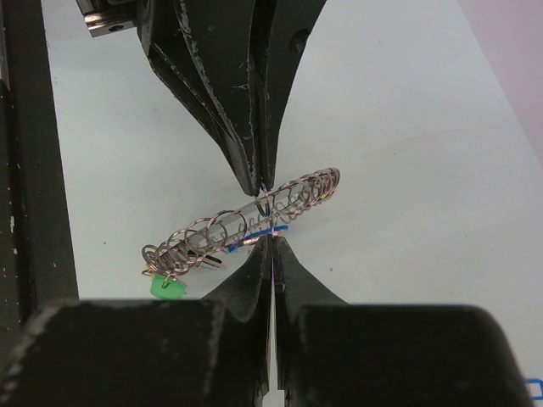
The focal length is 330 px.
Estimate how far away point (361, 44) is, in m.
0.512
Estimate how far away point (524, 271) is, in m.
0.464
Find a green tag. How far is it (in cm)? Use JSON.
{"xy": [165, 290], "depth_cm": 30.7}
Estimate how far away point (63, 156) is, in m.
0.322
